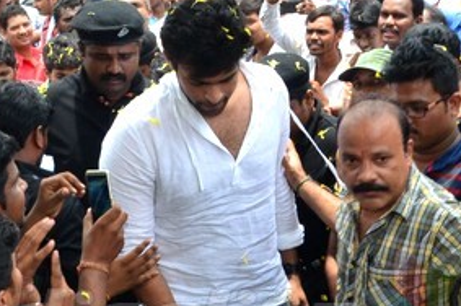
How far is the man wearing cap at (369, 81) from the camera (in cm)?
411.3
